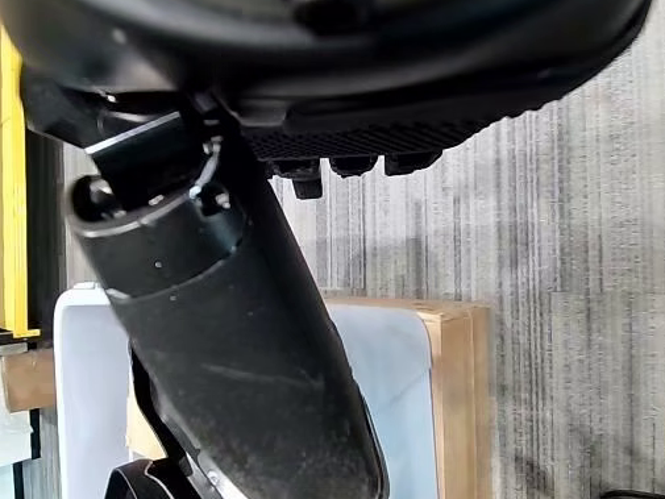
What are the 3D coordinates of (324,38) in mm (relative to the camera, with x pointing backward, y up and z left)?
(-47, 25, 1)

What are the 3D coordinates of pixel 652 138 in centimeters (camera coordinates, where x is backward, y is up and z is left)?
(-53.9, 14.1, -40.8)

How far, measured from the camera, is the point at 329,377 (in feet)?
0.280

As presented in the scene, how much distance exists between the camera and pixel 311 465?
0.088m

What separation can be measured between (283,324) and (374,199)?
0.718m

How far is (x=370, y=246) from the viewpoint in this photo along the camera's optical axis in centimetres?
78.5

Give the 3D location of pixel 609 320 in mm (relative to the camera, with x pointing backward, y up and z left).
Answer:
(-565, -98, -376)

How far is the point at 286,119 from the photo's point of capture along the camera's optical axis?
2.45 inches

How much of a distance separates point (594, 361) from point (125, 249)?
0.666m

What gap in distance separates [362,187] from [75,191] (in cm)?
74.8

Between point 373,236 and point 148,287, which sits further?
point 373,236

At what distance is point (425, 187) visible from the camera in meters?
0.717

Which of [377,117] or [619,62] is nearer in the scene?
[377,117]

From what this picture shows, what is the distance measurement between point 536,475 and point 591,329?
0.782ft

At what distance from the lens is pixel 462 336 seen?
64.3 centimetres

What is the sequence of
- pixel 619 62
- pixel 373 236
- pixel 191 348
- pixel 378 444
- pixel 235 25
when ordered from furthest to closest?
pixel 373 236
pixel 619 62
pixel 378 444
pixel 191 348
pixel 235 25

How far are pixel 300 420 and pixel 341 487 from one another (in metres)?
0.025

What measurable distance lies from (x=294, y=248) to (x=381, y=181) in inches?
28.00

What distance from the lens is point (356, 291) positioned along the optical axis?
0.803 m

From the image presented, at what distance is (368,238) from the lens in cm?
78.9

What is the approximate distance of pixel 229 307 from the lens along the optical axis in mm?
68

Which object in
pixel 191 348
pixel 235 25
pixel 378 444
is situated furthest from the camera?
pixel 378 444

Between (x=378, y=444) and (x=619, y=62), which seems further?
(x=619, y=62)
